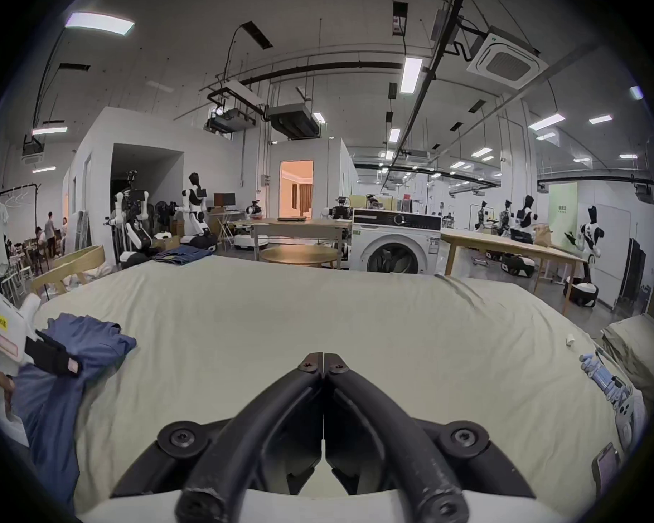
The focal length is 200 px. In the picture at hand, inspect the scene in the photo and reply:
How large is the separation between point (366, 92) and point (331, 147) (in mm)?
2741

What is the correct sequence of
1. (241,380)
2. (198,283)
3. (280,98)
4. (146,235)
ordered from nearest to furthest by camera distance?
(241,380)
(198,283)
(146,235)
(280,98)

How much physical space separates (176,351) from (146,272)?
66.0 centimetres

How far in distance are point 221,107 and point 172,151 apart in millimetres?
1886

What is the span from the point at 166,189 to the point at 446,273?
596.6 centimetres

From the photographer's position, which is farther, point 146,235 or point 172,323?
point 146,235

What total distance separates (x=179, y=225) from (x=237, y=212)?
1514mm

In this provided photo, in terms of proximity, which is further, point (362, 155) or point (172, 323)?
point (362, 155)

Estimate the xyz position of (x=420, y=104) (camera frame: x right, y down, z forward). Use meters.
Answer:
(2.330, -3.884, 3.702)

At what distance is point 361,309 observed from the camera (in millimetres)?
547

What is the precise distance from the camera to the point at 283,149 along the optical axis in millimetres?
5988

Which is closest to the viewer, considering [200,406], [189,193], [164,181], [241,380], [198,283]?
[200,406]

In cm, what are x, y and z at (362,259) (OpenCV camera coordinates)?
(23.9, -1.4, 134.6)

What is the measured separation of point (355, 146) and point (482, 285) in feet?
29.300

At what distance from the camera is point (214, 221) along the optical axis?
13.873ft

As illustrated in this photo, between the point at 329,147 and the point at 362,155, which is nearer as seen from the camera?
the point at 329,147

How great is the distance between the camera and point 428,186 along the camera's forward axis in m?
7.041

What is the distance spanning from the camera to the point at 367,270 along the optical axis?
1.359 meters

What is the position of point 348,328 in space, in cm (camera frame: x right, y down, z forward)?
(5.0, 15.6, 45.4)

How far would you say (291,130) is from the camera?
16.570ft

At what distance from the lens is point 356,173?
25.751ft

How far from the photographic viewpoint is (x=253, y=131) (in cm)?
529.2

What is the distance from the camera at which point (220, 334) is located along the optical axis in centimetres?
38.7
